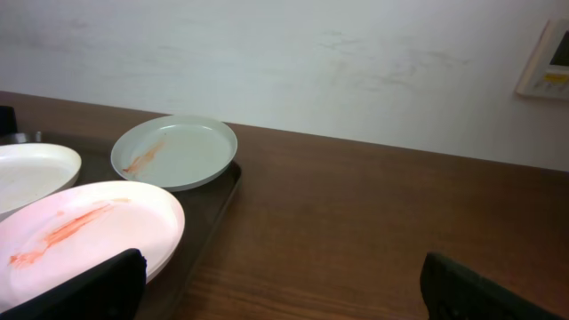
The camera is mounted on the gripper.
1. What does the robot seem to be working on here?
Probably handling or clearing dirty plates.
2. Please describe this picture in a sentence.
Three plates, at least two of them smeared with something orange-red, sit in or around a dark tray on a brown wooden surface by a pale wall, with dark gripper fingers at the bottom edge.
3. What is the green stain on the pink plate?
The stain is orange-red, not green.
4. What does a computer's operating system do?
It manages the hardware and lets other programs run.
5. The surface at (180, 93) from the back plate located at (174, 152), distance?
20.6 centimetres
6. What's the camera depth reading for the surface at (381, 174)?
50.8 centimetres
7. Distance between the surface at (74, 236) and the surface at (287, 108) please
43.5 centimetres
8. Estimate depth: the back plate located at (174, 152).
49.9 centimetres
